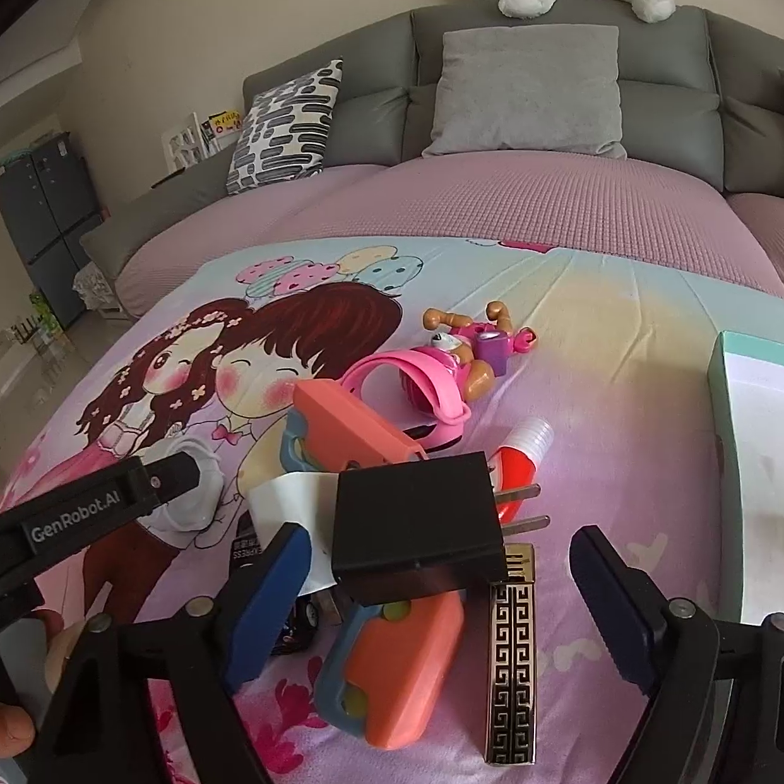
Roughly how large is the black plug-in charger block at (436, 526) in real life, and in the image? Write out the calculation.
True size ~ 4.9 cm
Endpoints: (332, 541), (497, 518)
Apparent size = sqrt((497 - 332)**2 + (541 - 518)**2) = 167 px
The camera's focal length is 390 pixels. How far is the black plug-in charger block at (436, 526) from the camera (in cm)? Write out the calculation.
Distance from the camera = focal length * true size / apparent size = 390 * 4.9 / 167 = 11.4 cm
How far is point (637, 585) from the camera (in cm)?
7.6
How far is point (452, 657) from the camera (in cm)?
11.4
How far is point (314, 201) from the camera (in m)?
0.673
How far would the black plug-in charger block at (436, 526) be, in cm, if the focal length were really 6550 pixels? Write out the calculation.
Distance from the camera = focal length * true size / apparent size = 6550 * 4.9 / 167 = 192.2 cm
